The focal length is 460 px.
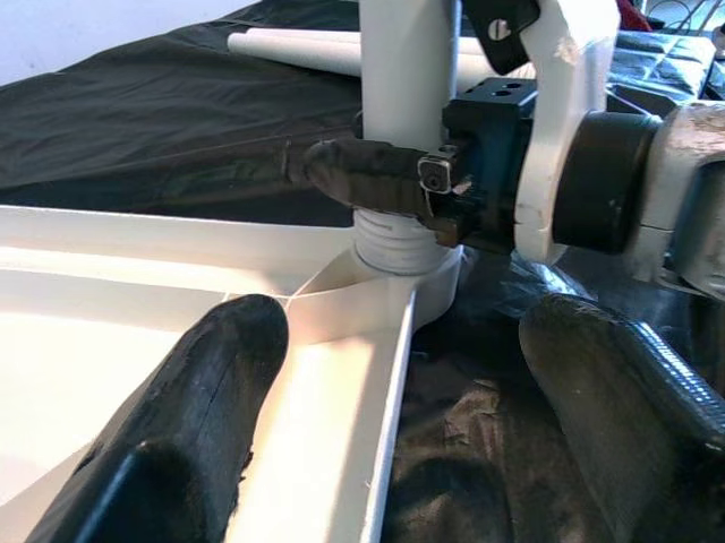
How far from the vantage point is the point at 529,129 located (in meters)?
0.151

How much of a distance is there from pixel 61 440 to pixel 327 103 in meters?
0.341

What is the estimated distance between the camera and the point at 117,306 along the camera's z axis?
22.3 centimetres

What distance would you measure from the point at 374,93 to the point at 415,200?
0.044 m

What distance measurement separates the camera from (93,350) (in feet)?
0.710

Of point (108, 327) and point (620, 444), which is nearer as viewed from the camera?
point (620, 444)

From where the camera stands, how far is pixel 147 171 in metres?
0.345

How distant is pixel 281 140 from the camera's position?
37.6 cm

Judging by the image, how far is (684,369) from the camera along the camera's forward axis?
66 millimetres

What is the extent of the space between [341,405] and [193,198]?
0.201m

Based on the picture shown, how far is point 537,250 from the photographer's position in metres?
0.156

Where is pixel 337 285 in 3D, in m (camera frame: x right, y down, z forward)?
(-0.013, 0.008, 0.224)

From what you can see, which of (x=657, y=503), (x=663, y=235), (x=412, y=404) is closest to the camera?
(x=657, y=503)

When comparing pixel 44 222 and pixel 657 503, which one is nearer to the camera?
pixel 657 503

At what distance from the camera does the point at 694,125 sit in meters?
0.129

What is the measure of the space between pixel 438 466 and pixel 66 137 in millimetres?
418

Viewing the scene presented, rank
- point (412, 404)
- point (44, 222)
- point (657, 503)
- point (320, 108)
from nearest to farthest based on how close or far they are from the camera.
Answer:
point (657, 503), point (412, 404), point (44, 222), point (320, 108)

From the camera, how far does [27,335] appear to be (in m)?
0.223

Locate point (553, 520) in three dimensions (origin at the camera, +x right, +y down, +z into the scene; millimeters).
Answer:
(63, 85, 154)

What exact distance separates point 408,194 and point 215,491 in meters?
0.126

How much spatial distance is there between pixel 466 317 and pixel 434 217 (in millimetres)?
79

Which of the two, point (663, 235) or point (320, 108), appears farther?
point (320, 108)

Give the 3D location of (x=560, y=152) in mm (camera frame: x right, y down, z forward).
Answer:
(60, -36, 141)
